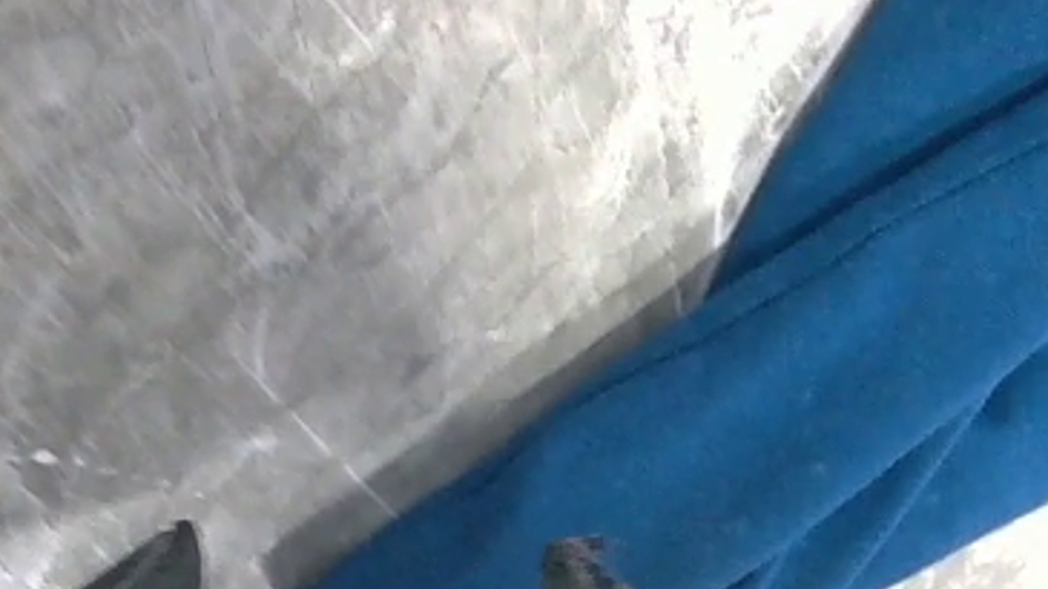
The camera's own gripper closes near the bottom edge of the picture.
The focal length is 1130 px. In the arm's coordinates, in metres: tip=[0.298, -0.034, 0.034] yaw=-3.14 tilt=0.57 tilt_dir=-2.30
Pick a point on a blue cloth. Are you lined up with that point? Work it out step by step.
Blue cloth: pixel (994, 265)
Spot straight below the gripper: (304, 470)
Error right in the image ≈ 0.101 m
Error up in the image ≈ 0.030 m
Image right, in the arm's axes = (cos(yaw), sin(yaw)) = (cos(-3.14), sin(-3.14)) = (-1.000, -0.002)
Image up, in the arm's axes = (-sin(yaw), cos(yaw)) = (0.002, -1.000)
Move = error right * image right + error up * image up = 0.101 * (-1.000, -0.002) + 0.030 * (0.002, -1.000) = (-0.101, -0.030) m
Goal = tip + move = (0.298, -0.034) + (-0.101, -0.030) = (0.197, -0.064) m
Distance to move = sqrt((-0.101)^2 + (-0.030)^2) = 0.105 m
Lined up (within 0.02 m)? 0.105 >= 0.02, so no
